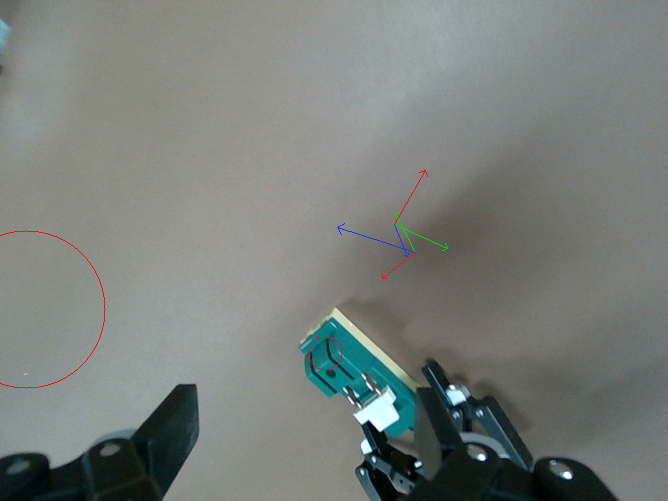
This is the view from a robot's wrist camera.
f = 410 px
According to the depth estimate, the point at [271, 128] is 0.322 metres from the camera.
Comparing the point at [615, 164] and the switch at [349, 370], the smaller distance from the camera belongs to the point at [615, 164].
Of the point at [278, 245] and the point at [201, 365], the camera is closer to the point at [278, 245].
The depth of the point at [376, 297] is 0.348 metres.
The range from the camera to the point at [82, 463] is 0.101 metres.
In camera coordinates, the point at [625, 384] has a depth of 0.322 metres.
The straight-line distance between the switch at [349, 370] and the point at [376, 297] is 0.065 metres.
